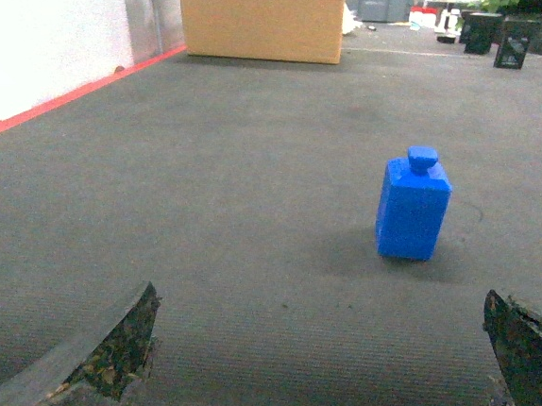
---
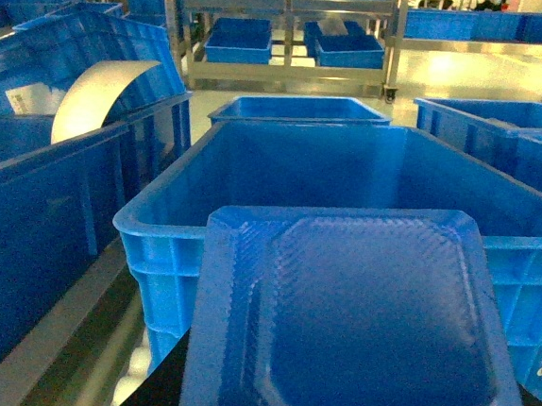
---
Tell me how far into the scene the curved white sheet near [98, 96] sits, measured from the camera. 548 mm
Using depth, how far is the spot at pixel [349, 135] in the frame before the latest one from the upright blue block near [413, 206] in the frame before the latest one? 313 mm
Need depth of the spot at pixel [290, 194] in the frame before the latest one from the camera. 416 mm
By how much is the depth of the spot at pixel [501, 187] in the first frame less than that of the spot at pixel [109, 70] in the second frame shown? 145 mm
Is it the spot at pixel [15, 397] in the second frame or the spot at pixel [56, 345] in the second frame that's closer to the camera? The spot at pixel [15, 397] in the second frame
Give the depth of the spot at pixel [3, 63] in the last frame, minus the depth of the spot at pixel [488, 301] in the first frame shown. 516 mm
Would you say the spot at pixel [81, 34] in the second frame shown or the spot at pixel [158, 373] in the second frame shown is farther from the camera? The spot at pixel [81, 34] in the second frame shown
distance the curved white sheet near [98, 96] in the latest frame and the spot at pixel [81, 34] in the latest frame 137 mm
